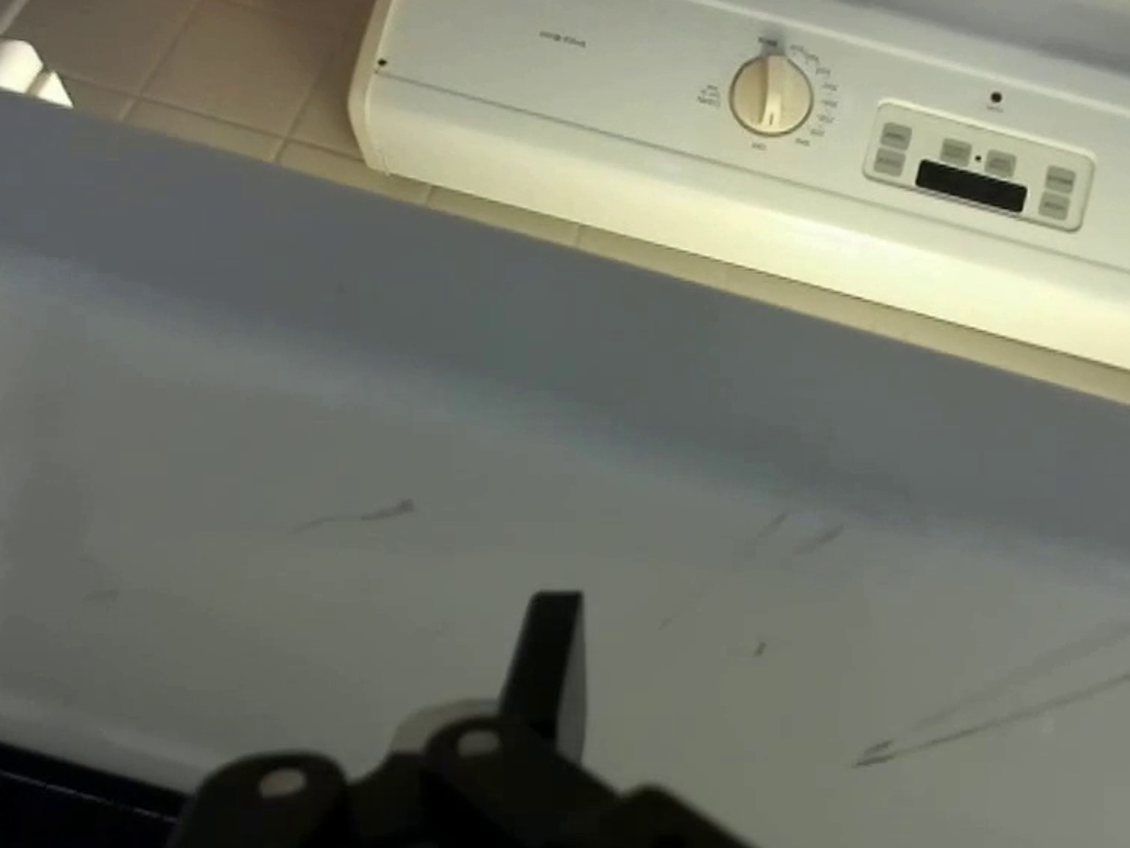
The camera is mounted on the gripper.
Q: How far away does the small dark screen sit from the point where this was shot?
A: 72.5 centimeters
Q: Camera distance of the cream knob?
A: 72.5 centimeters
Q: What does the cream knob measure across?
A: 5.7 centimeters
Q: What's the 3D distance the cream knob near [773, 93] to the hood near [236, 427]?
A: 59.8 centimeters
